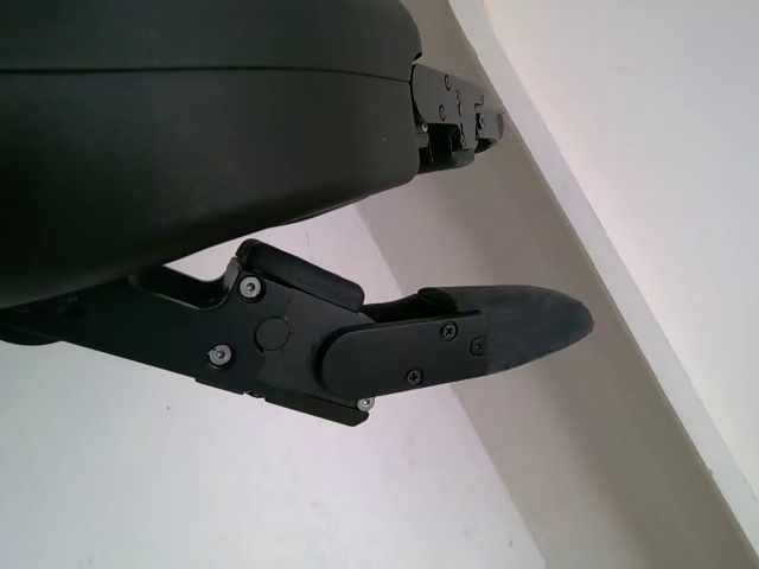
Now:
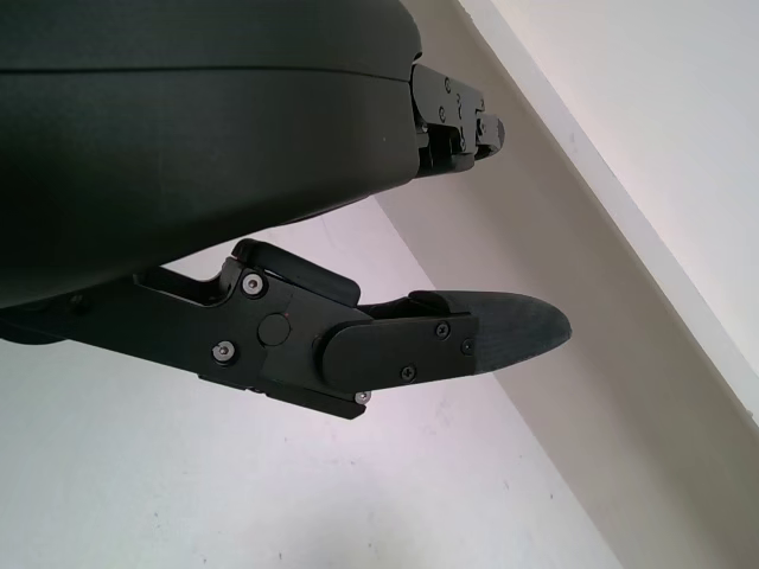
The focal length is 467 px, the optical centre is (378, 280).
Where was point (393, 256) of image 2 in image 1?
[375, 283]
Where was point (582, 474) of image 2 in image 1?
[542, 520]
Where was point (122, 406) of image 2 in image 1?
[74, 428]
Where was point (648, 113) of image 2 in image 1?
[638, 170]
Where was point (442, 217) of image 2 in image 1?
[429, 249]
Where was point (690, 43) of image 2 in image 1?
[683, 109]
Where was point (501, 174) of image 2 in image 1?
[490, 213]
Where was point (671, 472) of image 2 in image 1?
[630, 526]
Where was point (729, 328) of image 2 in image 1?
[698, 390]
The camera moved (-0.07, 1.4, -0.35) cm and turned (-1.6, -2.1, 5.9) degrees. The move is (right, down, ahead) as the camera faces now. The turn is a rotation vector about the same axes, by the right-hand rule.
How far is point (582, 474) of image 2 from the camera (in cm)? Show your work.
In image 1: (542, 520)
Lens distortion: small
Without the rotation = (542, 520) rotated by (1.6, 2.1, -5.9) degrees = (582, 488)
Disparity in y = 488 - 474 = 14 px
Pixels from centre = 488 - 280 = 208 px
Depth = (focal length * move down - pixels from centre * move ahead) / disparity = (467 * 1.4 - 208 * (-0.35)) / 14 = (653.8 - (-72.8)) / 14 = 726.6 / 14 = 51.9 cm
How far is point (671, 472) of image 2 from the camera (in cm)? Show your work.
In image 1: (630, 526)
Lens distortion: small
Without the rotation = (630, 526) rotated by (1.6, 2.1, -5.9) degrees = (673, 487)
Disparity in y = 487 - 472 = 15 px
Pixels from centre = 487 - 280 = 207 px
Depth = (focal length * move down - pixels from centre * move ahead) / disparity = (467 * 1.4 - 207 * (-0.35)) / 15 = (653.8 - (-72.45)) / 15 = 726.25 / 15 = 48.4 cm
